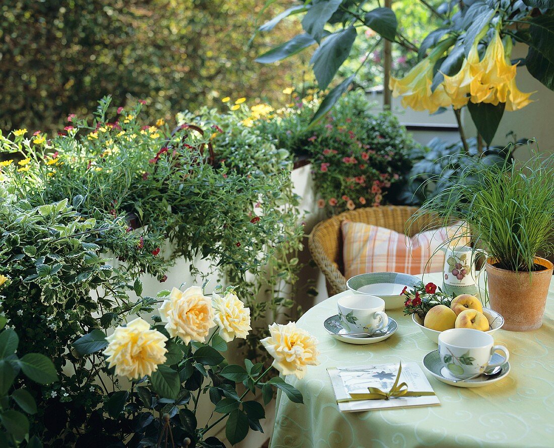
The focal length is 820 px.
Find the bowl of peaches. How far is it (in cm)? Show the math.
Pixel: (448, 311)
Edges: (405, 302), (503, 323)
Size in the image = sqrt((503 - 405)**2 + (323 - 302)**2) = 100 px
Physical size ~ 19.0 cm
Distance = focal length * physical size / size in the image = 820 * 19.0 / 100 = 155.8 cm
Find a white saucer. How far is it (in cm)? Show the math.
Pixel: (448, 377)
Edges: (423, 365), (505, 375)
Size in the image = sqrt((505 - 423)**2 + (375 - 365)**2) = 83 px
Physical size ~ 14.3 cm
Distance = focal length * physical size / size in the image = 820 * 14.3 / 83 = 141.3 cm
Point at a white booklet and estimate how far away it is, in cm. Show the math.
Pixel: (381, 382)
Edges: (333, 385), (432, 388)
Size in the image = sqrt((432 - 333)**2 + (388 - 385)**2) = 99 px
Physical size ~ 16.9 cm
Distance = focal length * physical size / size in the image = 820 * 16.9 / 99 = 140.0 cm
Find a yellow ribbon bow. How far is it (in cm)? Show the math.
Pixel: (387, 394)
Edges: (337, 400), (433, 392)
Size in the image = sqrt((433 - 337)**2 + (400 - 392)**2) = 96 px
Physical size ~ 16.2 cm
Distance = focal length * physical size / size in the image = 820 * 16.2 / 96 = 138.4 cm
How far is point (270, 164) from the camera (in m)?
2.181
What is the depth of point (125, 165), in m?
1.747
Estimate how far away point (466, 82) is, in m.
1.949
